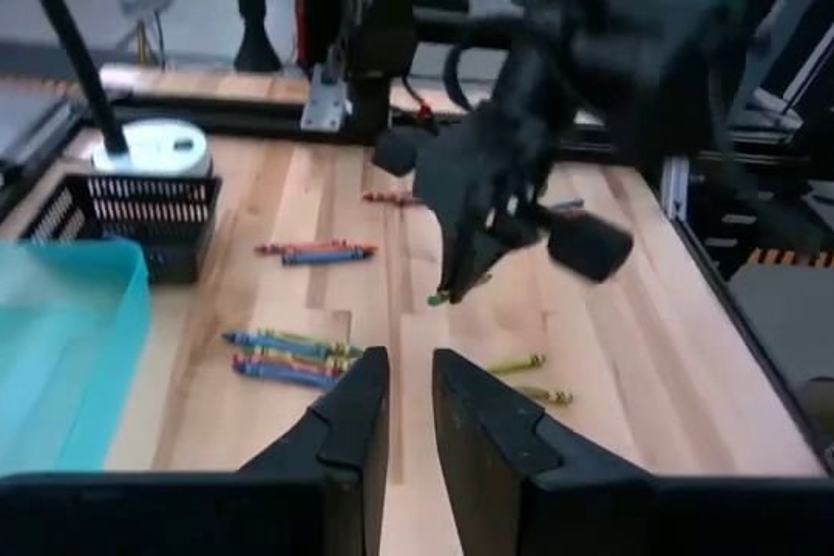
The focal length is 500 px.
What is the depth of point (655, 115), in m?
0.236
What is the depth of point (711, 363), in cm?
43.3
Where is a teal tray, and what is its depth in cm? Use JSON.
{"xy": [11, 322], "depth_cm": 41.9}
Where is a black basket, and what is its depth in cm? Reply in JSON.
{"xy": [155, 210], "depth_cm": 51.2}
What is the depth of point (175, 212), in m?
0.513
